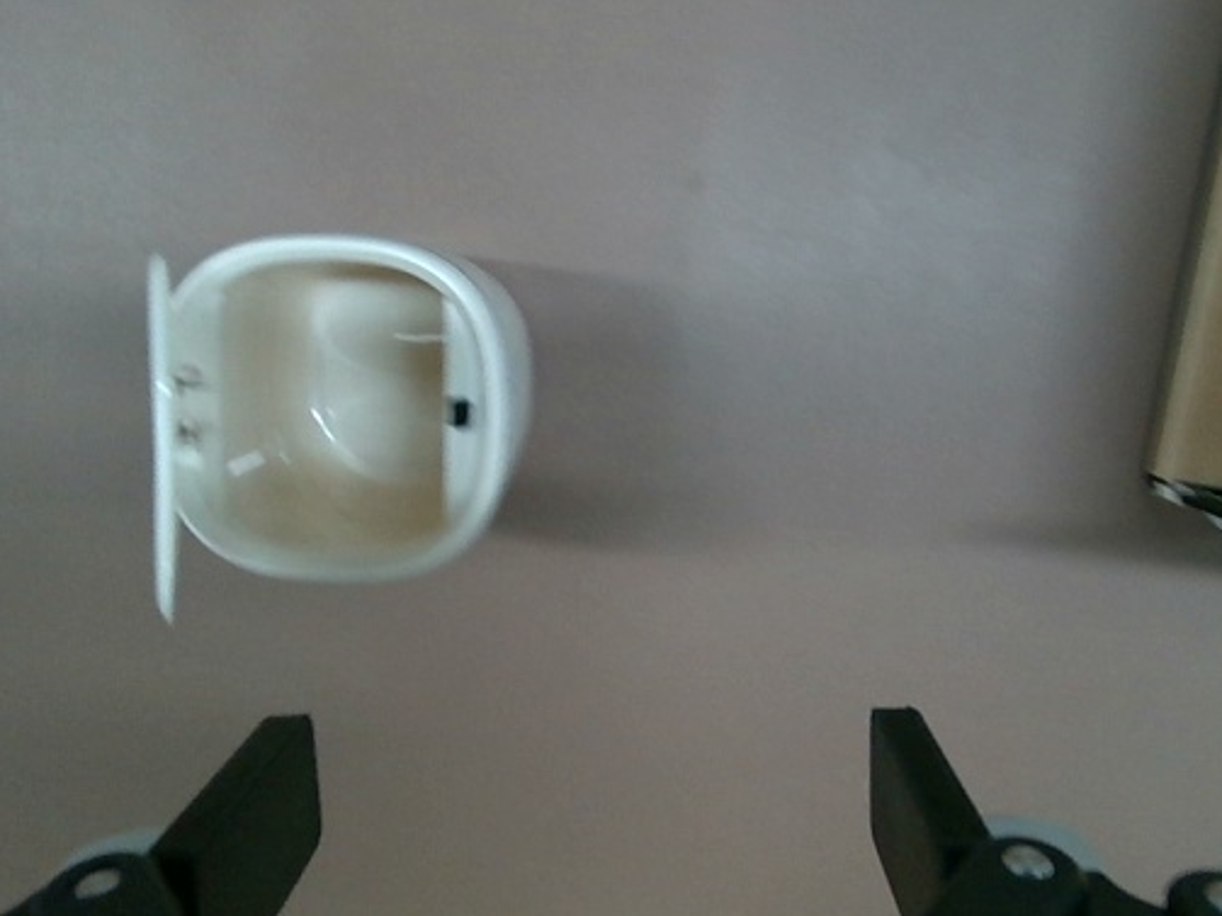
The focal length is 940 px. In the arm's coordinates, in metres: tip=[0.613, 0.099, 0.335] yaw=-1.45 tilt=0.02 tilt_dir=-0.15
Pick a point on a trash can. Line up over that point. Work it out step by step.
Trash can: at (360, 404)
Where the gripper would land: (643, 412)
Gap right in the image ≈ -0.140 m
Gap up in the image ≈ 0.009 m
Image right, in the arm's axes = (cos(yaw), sin(yaw)) = (cos(-1.45), sin(-1.45)) = (0.121, -0.993)
Image up, in the arm's axes = (-sin(yaw), cos(yaw)) = (0.993, 0.121)
Move = gap right × image right + gap up × image up = -0.140 × (0.121, -0.993) + 0.009 × (0.993, 0.121) = (-0.008, 0.140) m
Goal = tip + move = (0.613, 0.099) + (-0.008, 0.140) = (0.605, 0.239) m
Length of the move = √((-0.008)² + 0.140²) = 0.140 m
Already lined up (within 0.02 m)? 0.140 ≥ 0.02, so no
